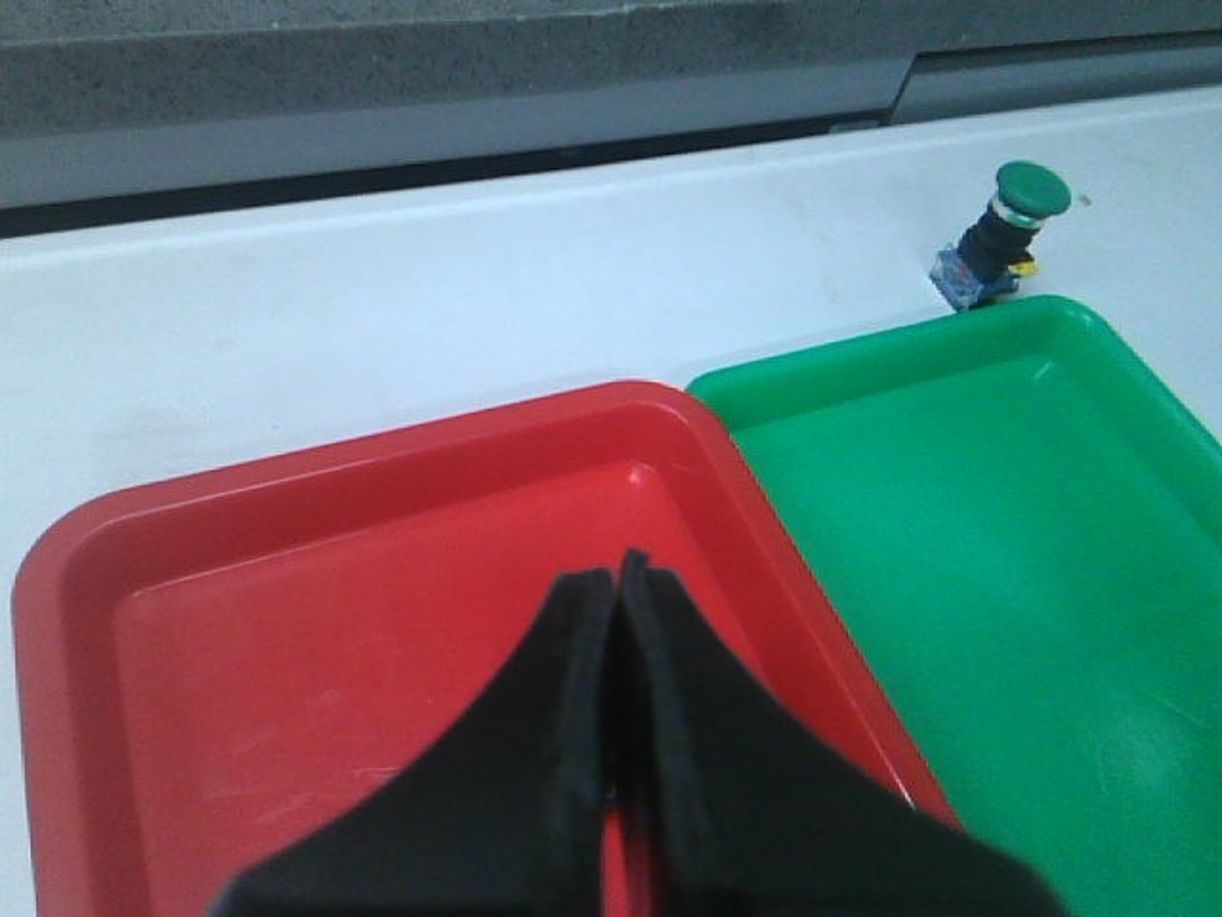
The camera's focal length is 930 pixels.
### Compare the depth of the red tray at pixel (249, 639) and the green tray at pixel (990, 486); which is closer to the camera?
The red tray is closest.

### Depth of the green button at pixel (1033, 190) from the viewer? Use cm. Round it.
Estimated at 46 centimetres.

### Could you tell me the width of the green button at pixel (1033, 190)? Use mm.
About 37 millimetres, judging by the image.

